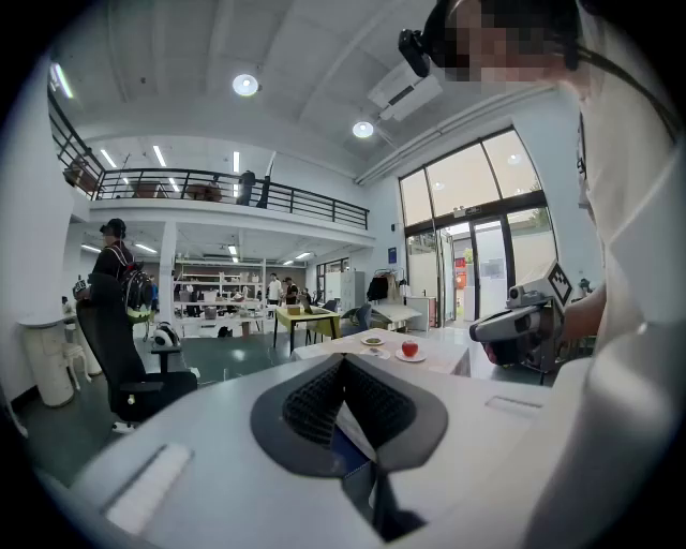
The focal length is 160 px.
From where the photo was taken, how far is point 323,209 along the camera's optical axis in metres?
4.485

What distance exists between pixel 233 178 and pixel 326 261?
4.861 m

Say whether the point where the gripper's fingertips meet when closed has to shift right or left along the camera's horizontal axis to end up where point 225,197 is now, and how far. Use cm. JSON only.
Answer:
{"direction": "left", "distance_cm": 289.7}

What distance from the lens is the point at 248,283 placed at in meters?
3.350

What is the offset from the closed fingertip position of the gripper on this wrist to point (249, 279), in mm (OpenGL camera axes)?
(-2112, -52, -3300)

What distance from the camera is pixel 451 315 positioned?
3.772 meters

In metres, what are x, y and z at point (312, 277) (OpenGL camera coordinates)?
(-1.350, -0.115, -7.435)

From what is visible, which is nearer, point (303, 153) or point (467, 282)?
point (467, 282)

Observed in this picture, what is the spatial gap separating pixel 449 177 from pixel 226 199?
5.784 metres

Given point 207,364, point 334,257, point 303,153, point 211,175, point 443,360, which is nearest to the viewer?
point 443,360

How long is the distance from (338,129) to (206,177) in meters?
3.908

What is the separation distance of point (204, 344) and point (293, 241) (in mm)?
3859

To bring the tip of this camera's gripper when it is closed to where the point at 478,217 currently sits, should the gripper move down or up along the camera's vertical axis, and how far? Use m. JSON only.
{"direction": "up", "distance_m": 1.347}

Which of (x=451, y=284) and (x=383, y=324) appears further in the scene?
(x=451, y=284)

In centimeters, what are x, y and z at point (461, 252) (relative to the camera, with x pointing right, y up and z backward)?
(316.4, 58.7, -369.9)

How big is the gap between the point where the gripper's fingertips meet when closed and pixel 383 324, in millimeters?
3318

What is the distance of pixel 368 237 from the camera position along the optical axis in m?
5.211

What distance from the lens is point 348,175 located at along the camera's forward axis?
5.058m

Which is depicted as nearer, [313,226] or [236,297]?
[236,297]

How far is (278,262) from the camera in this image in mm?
7003

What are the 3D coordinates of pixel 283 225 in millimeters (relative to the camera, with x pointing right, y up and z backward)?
(-1403, 1187, -3713)

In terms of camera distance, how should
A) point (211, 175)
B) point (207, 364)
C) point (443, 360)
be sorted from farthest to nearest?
1. point (211, 175)
2. point (207, 364)
3. point (443, 360)

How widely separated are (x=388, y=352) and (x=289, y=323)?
4.037 ft

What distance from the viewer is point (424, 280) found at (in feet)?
13.261

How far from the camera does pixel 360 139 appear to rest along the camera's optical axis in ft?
14.044

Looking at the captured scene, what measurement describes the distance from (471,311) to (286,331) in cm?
460.8

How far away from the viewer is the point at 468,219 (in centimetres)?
307.1
